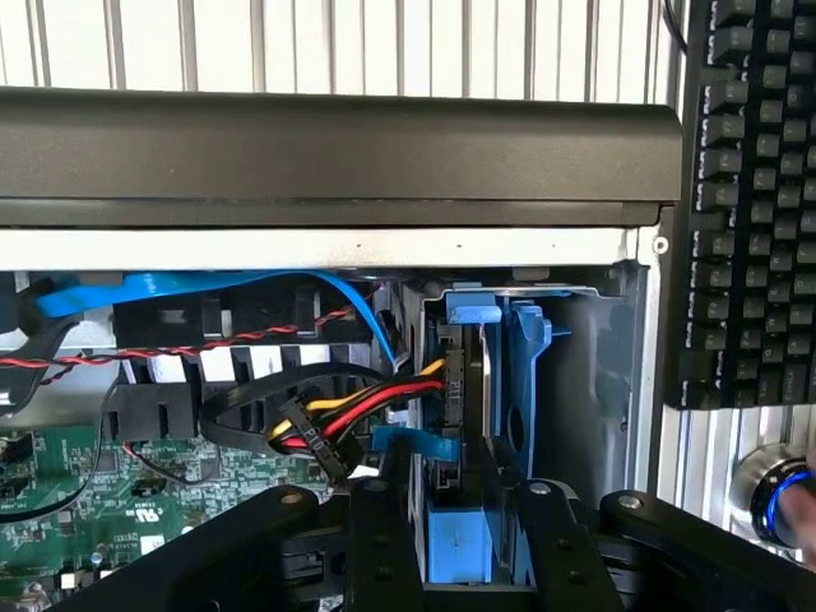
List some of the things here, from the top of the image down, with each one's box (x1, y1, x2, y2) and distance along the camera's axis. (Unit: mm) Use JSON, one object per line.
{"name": "black keyboard", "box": [669, 0, 816, 409], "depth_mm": 297}
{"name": "green circuit board", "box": [0, 427, 329, 601], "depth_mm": 296}

